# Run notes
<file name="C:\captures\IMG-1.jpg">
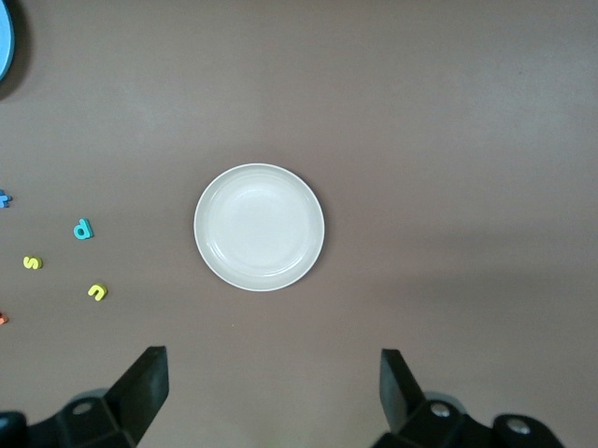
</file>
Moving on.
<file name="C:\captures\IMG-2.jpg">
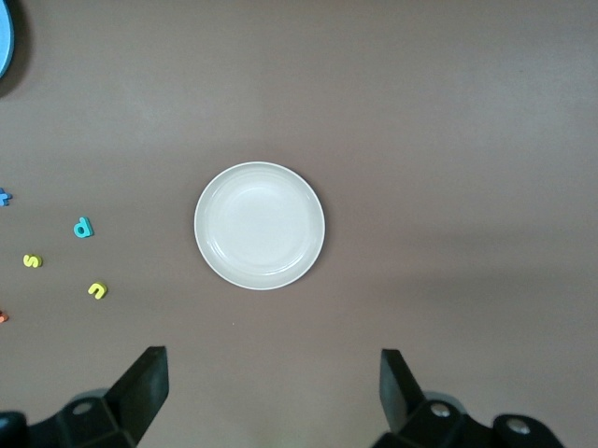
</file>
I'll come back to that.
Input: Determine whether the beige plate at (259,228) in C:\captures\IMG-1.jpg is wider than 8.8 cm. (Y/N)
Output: Y
